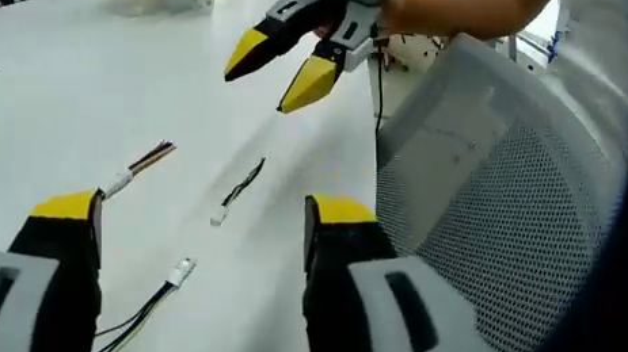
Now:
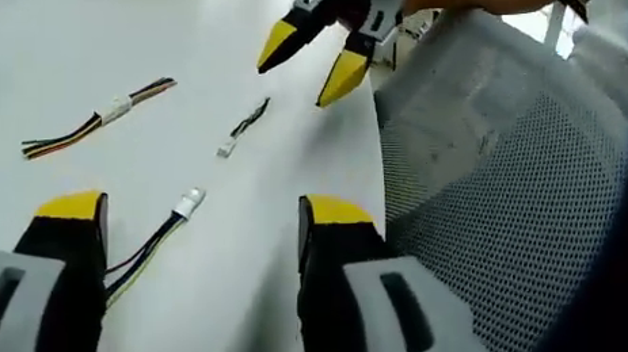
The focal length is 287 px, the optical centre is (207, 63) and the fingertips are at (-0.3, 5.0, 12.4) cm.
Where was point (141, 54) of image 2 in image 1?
[149, 99]
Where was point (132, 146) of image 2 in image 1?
[131, 220]
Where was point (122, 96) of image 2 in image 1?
[123, 169]
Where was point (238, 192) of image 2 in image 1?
[226, 261]
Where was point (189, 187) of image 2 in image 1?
[181, 258]
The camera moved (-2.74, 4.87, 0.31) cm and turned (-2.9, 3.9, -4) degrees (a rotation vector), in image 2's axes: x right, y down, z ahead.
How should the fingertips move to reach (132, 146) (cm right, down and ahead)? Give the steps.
Same point in image 1: (131, 220)
Lens distortion: too large to triangulate
Depth by eye ≈ 19.4 cm
Right of the camera ≈ -5.4 cm
Down from the camera ≈ 6.0 cm
From the fingertips = (right, down, depth) − fingertips = (-5.4, 6.0, 19.4) − (-0.3, 5.0, 12.4) = (-5.1, 1.0, 7.0) cm
Would the fingertips close on that exact spot? no
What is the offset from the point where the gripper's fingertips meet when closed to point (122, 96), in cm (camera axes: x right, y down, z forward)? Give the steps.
Same point in image 1: (123, 169)
Lens distortion: too large to triangulate
Depth by eye ≈ 23.1 cm
Right of the camera ≈ -7.1 cm
Down from the camera ≈ 2.8 cm
From the fingertips = (right, down, depth) − fingertips = (-7.1, 2.8, 23.1) − (-0.3, 5.0, 12.4) = (-6.8, -2.2, 10.7) cm
Would the fingertips close on that exact spot? no
